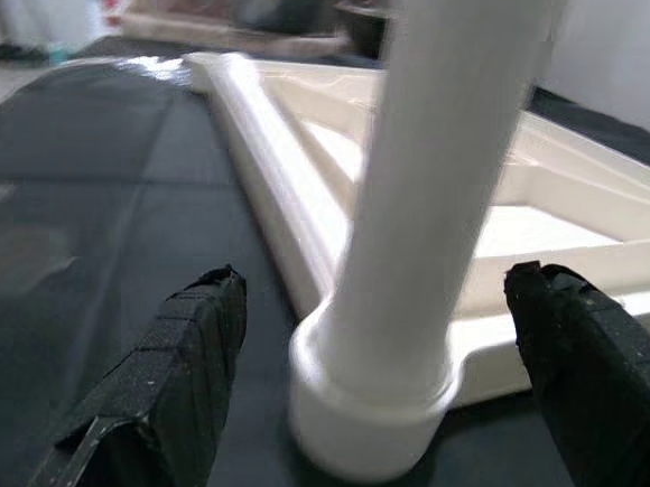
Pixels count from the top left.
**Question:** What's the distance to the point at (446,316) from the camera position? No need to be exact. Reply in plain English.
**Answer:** Estimated at 12 centimetres.

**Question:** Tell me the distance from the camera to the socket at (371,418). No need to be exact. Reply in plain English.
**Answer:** Roughly 13 centimetres from the viewpoint.

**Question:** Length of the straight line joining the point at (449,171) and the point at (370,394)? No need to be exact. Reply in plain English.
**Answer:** Roughly 7 centimetres.

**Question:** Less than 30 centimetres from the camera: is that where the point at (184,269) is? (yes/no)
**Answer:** yes

